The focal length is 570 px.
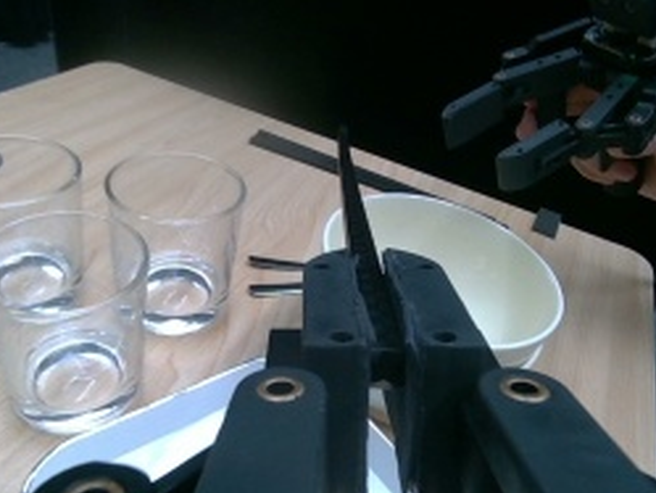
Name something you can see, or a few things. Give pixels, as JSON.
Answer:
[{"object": "thin black chopstick", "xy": [351, 209]}]

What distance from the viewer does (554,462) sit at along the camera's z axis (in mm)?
58

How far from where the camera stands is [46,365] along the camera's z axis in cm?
23.3

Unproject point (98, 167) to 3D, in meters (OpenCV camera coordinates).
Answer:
(-0.185, -0.064, 0.459)

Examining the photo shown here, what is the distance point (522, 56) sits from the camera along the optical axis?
0.349 meters

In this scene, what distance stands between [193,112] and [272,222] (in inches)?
7.87

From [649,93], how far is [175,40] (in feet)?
3.240

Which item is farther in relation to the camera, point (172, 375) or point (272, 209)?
point (272, 209)

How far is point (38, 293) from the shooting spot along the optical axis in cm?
28.6

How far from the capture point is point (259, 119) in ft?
1.923

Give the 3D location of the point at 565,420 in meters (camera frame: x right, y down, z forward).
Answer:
(0.027, 0.020, 0.065)

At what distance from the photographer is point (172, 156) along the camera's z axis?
0.332m

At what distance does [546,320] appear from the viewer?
0.897 ft

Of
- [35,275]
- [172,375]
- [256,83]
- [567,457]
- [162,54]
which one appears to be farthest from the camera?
[162,54]

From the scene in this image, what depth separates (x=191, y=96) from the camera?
0.604 m

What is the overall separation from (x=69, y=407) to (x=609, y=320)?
35.9 centimetres

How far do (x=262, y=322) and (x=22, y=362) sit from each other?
14.8 cm

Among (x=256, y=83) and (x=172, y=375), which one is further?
(x=256, y=83)
